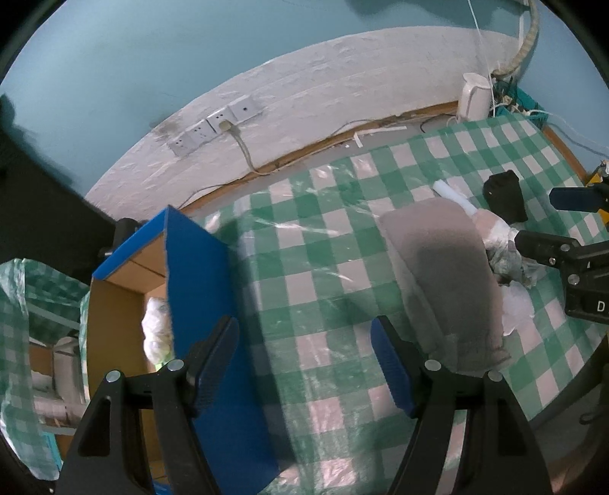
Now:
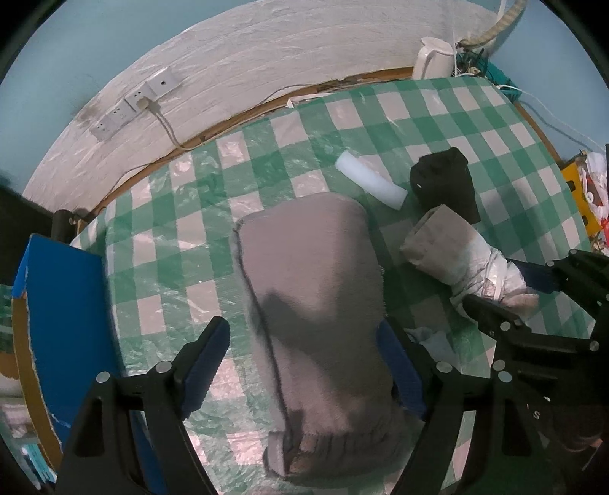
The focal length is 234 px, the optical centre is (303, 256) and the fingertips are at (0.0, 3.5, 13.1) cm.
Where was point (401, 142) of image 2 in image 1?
[474, 167]
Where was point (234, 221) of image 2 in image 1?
[375, 216]
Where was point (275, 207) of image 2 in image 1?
[404, 208]
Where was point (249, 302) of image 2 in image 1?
[402, 268]
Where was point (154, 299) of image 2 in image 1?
[305, 275]
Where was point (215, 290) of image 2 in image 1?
[363, 266]
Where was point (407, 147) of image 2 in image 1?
[478, 170]
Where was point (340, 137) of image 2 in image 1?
[437, 163]
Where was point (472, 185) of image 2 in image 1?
[522, 195]
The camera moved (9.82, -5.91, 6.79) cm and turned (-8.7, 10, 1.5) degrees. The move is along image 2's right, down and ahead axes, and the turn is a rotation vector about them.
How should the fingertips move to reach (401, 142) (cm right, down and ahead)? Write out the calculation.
Same point in image 1: (474, 167)
Lens distortion: too large to triangulate
Depth ≈ 20.0 cm
Right of the camera ≈ 9.9 cm
Down from the camera ≈ -11.5 cm
From the fingertips = (right, down, depth) − fingertips = (9.9, -11.5, 20.0) − (0.0, 3.5, 13.1) = (9.9, -15.0, 6.9) cm
If I closed now, would that point be between the fingertips? no
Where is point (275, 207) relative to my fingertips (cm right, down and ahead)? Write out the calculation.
Same point in image 1: (404, 208)
Lens distortion: too large to triangulate
Depth ≈ 19.1 cm
Right of the camera = (x − centre x) × depth ÷ focal length = (275 − 303) × 19.1 ÷ 234 = -2.3 cm
Down from the camera = (y − centre y) × depth ÷ focal length = (207 − 256) × 19.1 ÷ 234 = -4.0 cm
From the fingertips = (right, down, depth) − fingertips = (-2.3, -4.0, 19.1) − (0.0, 3.5, 13.1) = (-2.3, -7.5, 6.0) cm
If I closed now, would that point be between the fingertips? no
